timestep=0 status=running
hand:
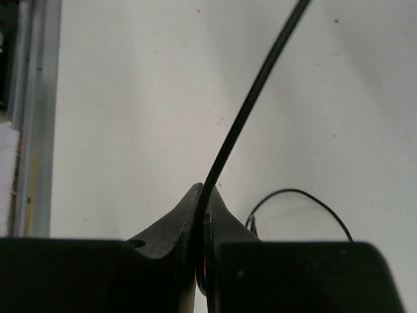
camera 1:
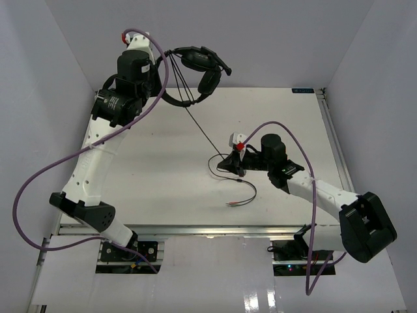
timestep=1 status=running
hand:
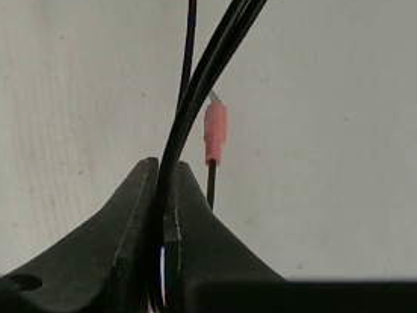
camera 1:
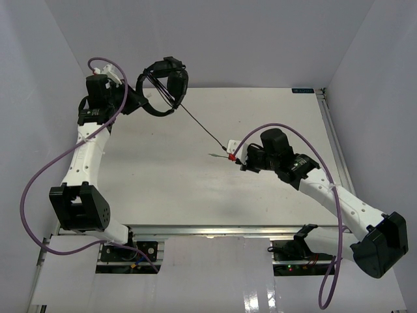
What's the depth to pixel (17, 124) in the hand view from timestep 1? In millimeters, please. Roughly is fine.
296
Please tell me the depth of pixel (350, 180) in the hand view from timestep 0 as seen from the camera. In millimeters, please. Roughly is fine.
323
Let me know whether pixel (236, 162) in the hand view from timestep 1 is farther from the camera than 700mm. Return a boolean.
false
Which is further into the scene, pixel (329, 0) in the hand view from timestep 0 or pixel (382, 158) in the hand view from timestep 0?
pixel (329, 0) in the hand view from timestep 0
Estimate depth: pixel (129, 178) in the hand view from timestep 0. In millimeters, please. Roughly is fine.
326
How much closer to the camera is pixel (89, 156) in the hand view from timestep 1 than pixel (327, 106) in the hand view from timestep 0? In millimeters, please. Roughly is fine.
54
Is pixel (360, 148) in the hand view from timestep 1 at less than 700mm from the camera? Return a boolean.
true
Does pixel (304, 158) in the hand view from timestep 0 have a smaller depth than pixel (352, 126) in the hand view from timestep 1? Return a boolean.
true
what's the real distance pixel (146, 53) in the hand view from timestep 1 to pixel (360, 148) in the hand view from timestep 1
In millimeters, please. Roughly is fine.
158
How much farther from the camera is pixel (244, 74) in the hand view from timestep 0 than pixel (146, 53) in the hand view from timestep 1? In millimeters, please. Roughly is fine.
69
